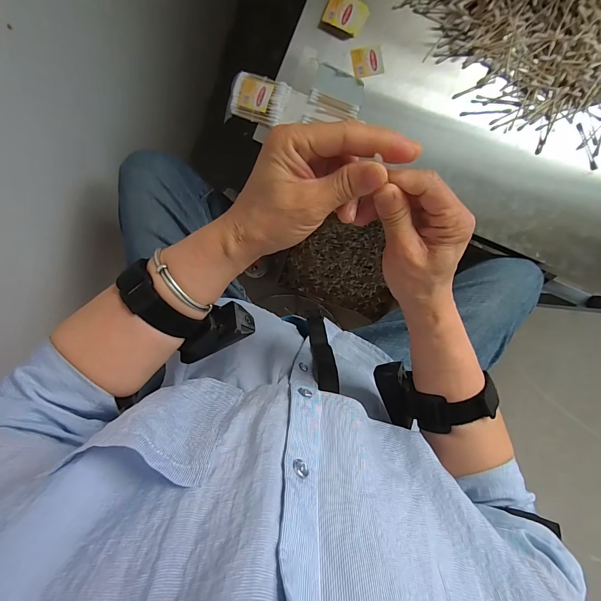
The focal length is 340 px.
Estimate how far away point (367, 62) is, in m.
0.489
